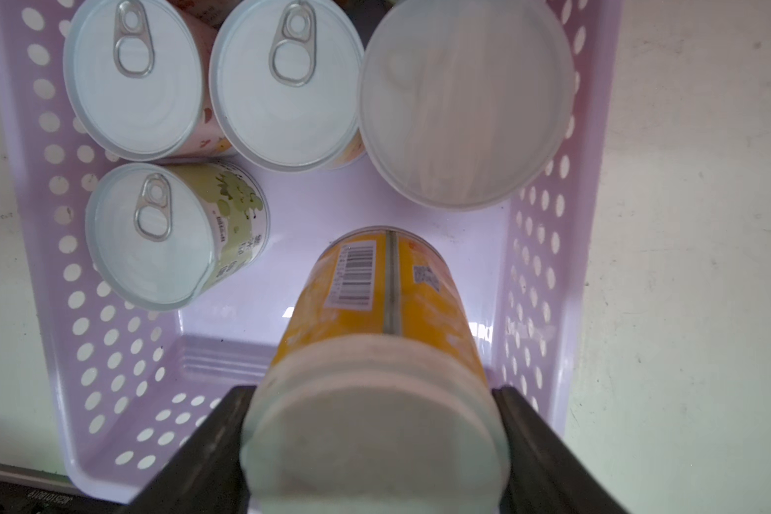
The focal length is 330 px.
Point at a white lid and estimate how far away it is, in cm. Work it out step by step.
Position in the image: (466, 81)
Edges: (360, 81), (572, 100)
Apparent size = √((572 - 360)² + (100 - 81)²) = 213 px
True size ≈ 7.8 cm
Depth = focal length · true size / apparent size = 330 · 7.8 / 213 = 12.1 cm
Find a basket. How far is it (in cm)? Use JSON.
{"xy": [141, 371], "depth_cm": 22.6}
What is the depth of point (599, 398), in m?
0.221
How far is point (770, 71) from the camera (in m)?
0.177
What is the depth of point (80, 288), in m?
0.187
